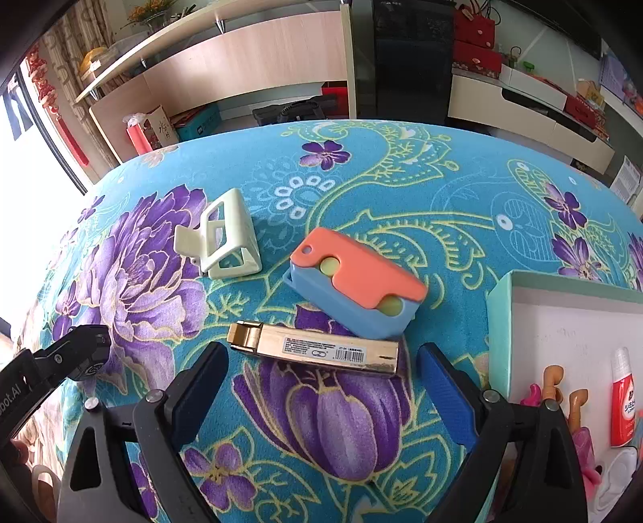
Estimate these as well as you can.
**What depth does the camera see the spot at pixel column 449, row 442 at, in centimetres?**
It's about 9.0 centimetres away.

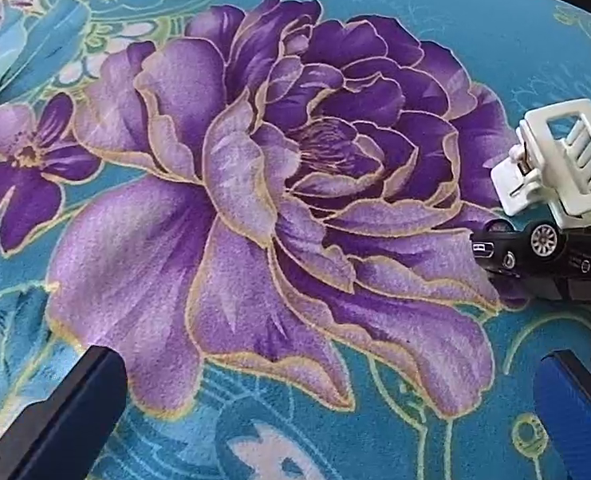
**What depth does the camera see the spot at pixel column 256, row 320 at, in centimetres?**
It's about 15.1 centimetres away.

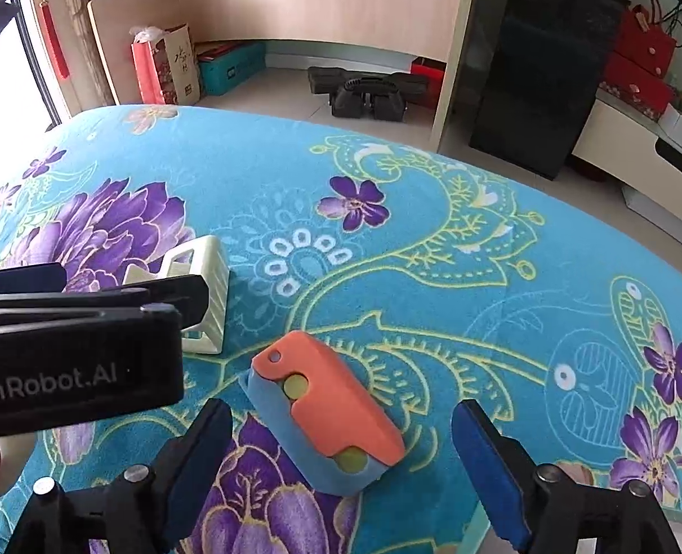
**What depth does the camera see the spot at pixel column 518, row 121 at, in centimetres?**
It's about 91.5 centimetres away.

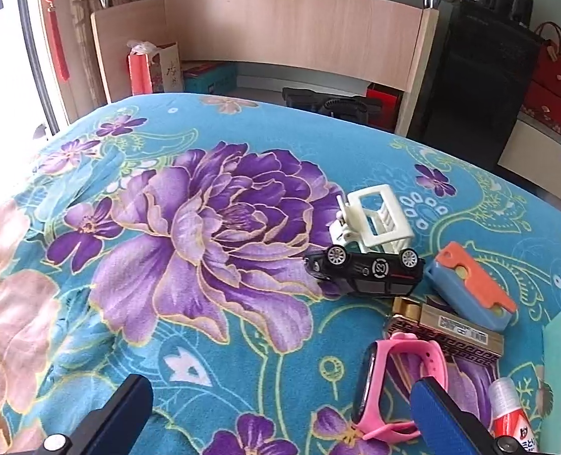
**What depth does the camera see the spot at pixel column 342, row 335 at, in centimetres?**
It's about 16.7 centimetres away.

